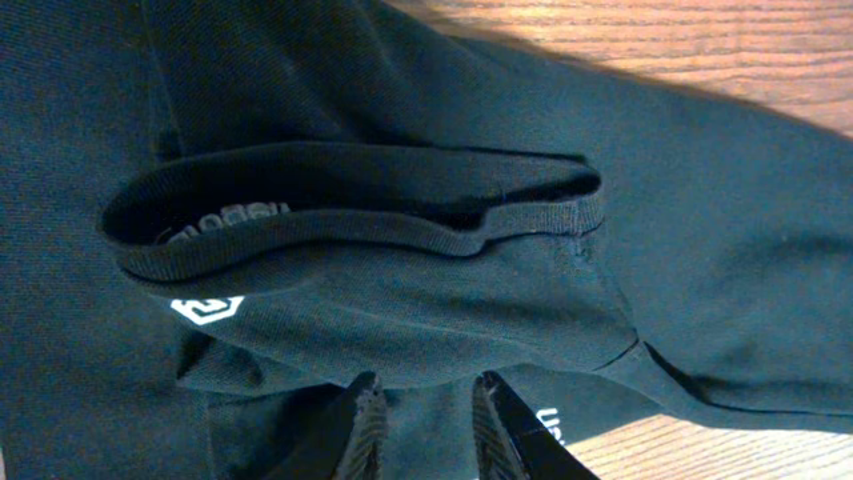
Would the gripper still be short of the fabric at (329, 194) after advancing 6 inches in the direction it points? Write 1 for yes and 0 for no.
0
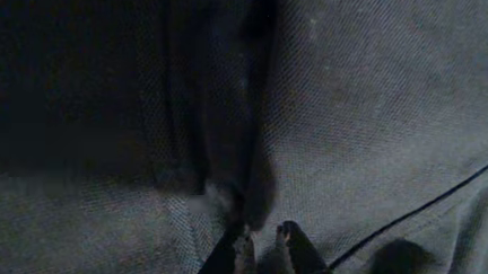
Would the gripper still be short of the black cloth at (192, 69) after advancing 0.5 inches in the direction it points? Write 1 for yes and 0 for no.
1
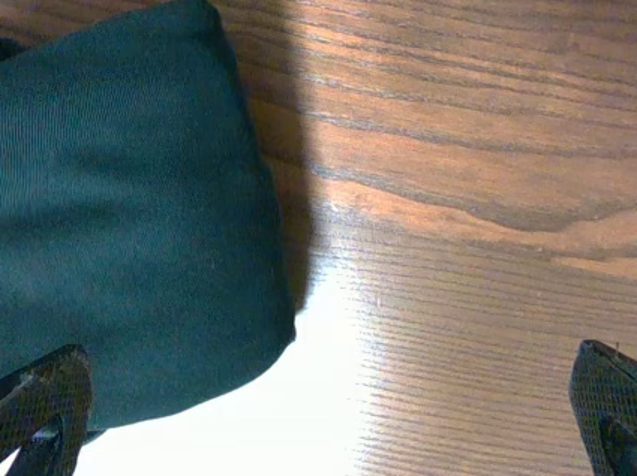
Would the gripper still be short of the fabric at (66, 222) after advancing 3 inches in the direction it points? Write 1 for yes and 0 for no.
1
